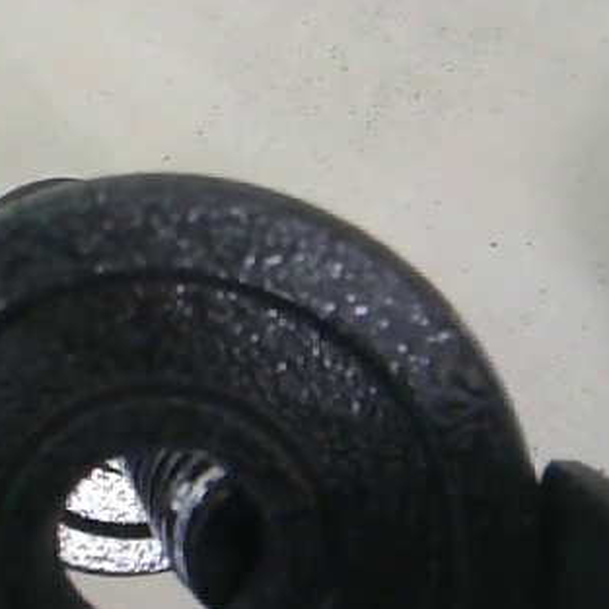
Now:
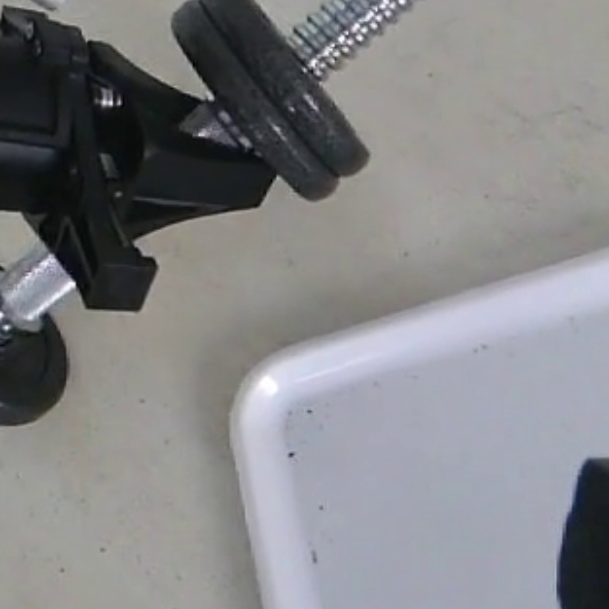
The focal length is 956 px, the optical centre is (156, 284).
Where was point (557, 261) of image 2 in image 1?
out of view
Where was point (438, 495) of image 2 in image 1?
out of view
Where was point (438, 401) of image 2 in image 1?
out of view
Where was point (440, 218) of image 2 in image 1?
out of view
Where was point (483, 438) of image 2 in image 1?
out of view
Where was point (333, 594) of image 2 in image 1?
out of view
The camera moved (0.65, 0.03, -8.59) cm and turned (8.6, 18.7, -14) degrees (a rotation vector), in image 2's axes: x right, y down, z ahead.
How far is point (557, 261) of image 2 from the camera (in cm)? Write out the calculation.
Match in image 1: out of view, so can't triangulate
Depth ≈ 37.6 cm
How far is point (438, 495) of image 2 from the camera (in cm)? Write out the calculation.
Match in image 1: out of view, so can't triangulate
Depth ≈ 35.7 cm
